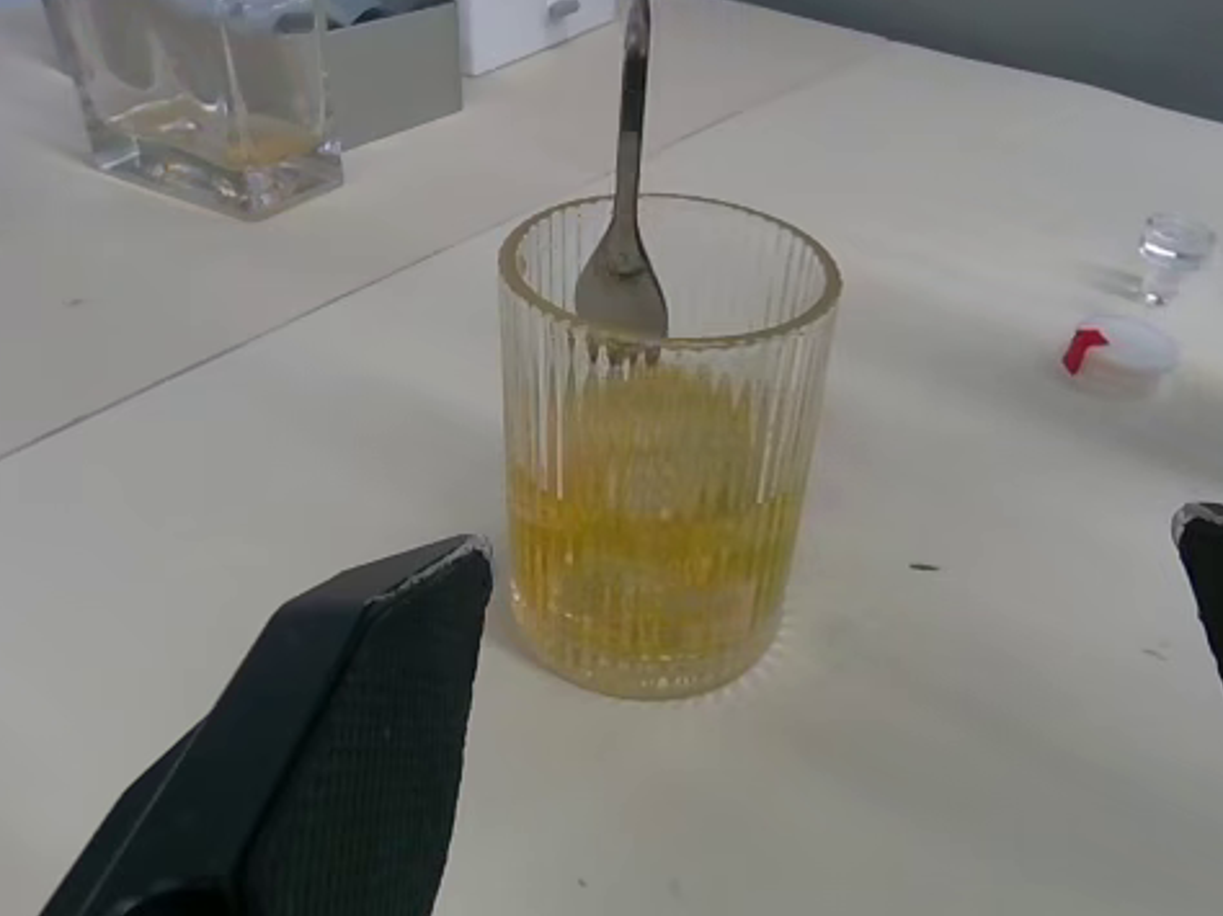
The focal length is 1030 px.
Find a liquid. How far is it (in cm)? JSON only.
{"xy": [654, 550], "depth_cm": 21.5}
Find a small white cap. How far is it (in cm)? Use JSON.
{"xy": [1123, 357], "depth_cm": 37.1}
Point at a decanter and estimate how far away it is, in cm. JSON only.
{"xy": [194, 34], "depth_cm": 37.6}
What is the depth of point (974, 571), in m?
0.28
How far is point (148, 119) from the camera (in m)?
0.40
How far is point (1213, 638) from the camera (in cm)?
9.6
